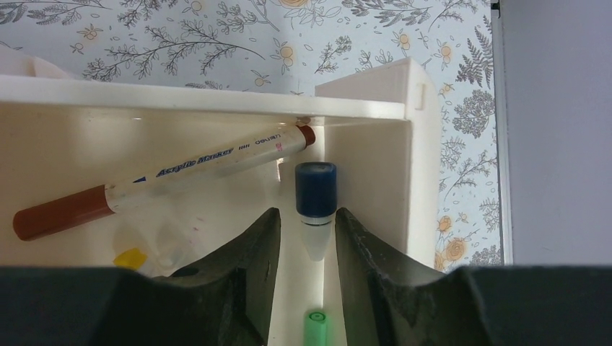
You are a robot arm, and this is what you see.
**Report fingertip-to-green cap at x=315, y=318 range. Reply in plain English.**
Distance from the fingertips to the green cap at x=315, y=318: 2.5 in.

**Looking at the image, is the brown-capped marker at x=159, y=180 situated on the gripper's left or right? Answer in a sentence.**
Compared with the jaws, the brown-capped marker at x=159, y=180 is off to the left.

**Tell me how far the end effector's fingertips are from the blue-capped marker at x=315, y=189. Answer in a sentence.**
Measured from the fingertips, the blue-capped marker at x=315, y=189 is 0.9 in away.

**i need the depth for the brown-capped marker at x=159, y=180
Answer in a sentence.**
In this image, the depth of the brown-capped marker at x=159, y=180 is roughly 5.0 in.

